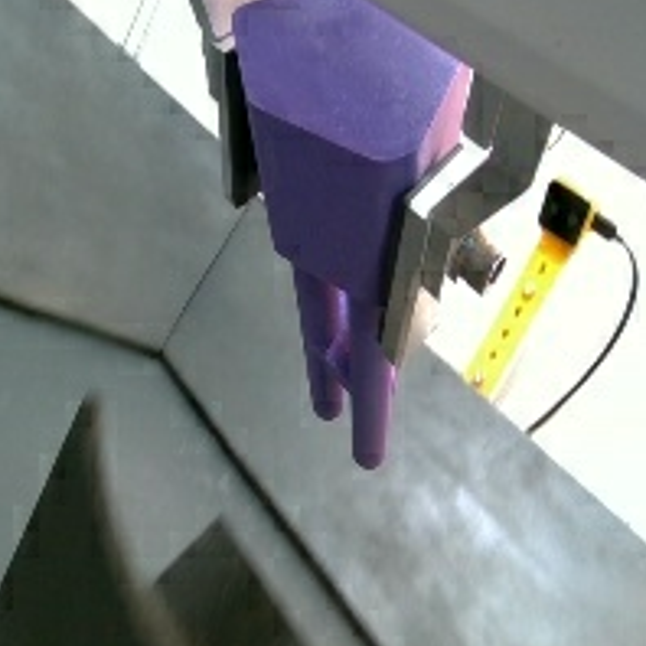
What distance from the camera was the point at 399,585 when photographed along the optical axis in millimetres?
348

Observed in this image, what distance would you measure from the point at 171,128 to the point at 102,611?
0.431 meters

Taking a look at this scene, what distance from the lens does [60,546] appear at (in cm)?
15.3

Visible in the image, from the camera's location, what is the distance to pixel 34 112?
37.5 centimetres

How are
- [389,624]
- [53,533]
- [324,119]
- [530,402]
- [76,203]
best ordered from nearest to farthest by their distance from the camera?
[324,119] < [53,533] < [389,624] < [76,203] < [530,402]

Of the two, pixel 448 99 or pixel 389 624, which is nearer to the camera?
pixel 448 99

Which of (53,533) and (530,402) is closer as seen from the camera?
(53,533)

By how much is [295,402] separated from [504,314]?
0.229 metres

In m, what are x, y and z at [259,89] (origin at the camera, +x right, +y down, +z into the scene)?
(-0.015, -0.040, 0.119)

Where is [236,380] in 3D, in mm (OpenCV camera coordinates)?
(-77, 38, 448)

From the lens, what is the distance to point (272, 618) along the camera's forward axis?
22.3 cm

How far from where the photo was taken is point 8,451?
0.787 ft

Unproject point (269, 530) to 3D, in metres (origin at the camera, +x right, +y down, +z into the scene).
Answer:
(-0.040, 0.114, 0.368)

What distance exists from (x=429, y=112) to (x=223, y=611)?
18.4 cm

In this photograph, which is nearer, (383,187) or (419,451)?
(383,187)

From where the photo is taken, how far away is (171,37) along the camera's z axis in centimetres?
89.9

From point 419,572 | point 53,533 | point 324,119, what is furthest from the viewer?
point 419,572

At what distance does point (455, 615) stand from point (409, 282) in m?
0.274

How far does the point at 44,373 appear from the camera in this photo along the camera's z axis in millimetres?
315

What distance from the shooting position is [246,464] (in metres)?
0.397

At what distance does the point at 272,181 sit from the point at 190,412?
0.325m

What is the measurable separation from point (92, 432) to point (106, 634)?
0.047 meters

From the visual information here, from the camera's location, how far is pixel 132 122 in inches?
18.18
